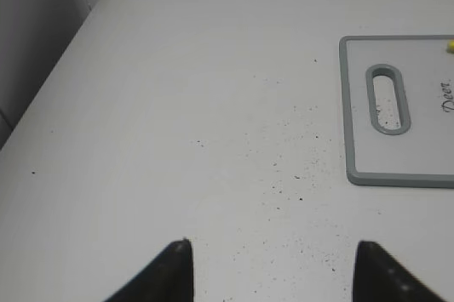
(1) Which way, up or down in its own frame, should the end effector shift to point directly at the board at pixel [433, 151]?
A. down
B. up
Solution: A. down
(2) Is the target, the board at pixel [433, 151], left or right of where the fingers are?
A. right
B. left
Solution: A. right
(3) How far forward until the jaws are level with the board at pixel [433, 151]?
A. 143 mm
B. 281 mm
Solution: B. 281 mm
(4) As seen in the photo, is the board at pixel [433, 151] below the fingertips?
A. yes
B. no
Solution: B. no
